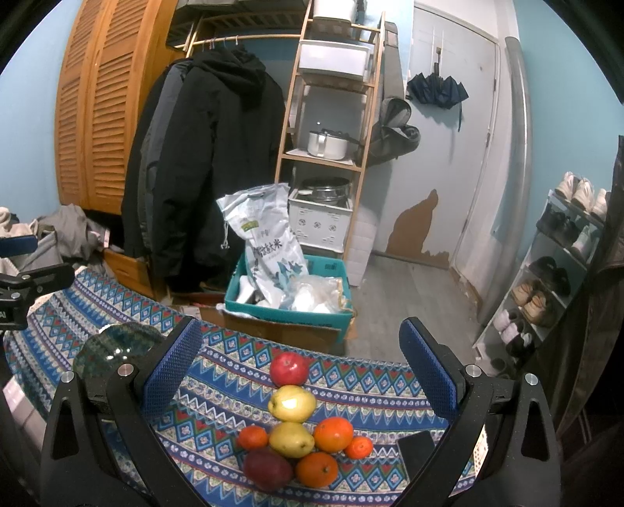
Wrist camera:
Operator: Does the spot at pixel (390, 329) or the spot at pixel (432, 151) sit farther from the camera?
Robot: the spot at pixel (432, 151)
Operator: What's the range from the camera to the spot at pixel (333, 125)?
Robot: 97 cm
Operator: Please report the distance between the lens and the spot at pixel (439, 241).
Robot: 163 cm
